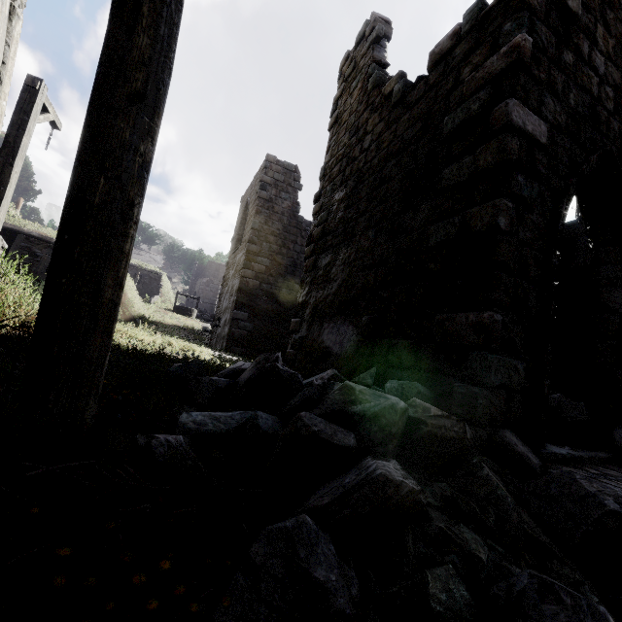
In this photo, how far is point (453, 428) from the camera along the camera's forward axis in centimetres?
263

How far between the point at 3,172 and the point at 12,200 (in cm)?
6236

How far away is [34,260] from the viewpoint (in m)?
14.1

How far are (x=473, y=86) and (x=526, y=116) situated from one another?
0.93 meters

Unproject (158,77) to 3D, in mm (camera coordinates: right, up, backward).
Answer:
(-1057, 1625, -2162)

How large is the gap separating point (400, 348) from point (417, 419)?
1772mm

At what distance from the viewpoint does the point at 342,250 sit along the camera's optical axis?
6824 millimetres

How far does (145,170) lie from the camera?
7.25 feet

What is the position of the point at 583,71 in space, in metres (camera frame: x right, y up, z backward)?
(3.73, 3.28, -4.25)

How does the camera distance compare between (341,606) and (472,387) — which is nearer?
(341,606)

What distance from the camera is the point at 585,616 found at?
131cm

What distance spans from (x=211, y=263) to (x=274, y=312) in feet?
136

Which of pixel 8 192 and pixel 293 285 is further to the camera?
pixel 293 285

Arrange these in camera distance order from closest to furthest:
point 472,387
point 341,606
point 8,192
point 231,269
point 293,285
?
1. point 341,606
2. point 472,387
3. point 8,192
4. point 293,285
5. point 231,269

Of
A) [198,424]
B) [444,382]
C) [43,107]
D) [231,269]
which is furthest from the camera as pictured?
[231,269]

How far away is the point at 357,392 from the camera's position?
8.16ft

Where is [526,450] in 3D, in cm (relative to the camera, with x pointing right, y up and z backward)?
(216, -140, -312)

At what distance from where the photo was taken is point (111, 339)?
2242 mm

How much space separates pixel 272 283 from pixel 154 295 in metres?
15.8

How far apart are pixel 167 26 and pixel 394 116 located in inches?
198

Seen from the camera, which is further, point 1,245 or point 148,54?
point 1,245

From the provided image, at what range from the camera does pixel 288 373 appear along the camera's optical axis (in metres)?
3.47

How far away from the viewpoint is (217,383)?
368 cm
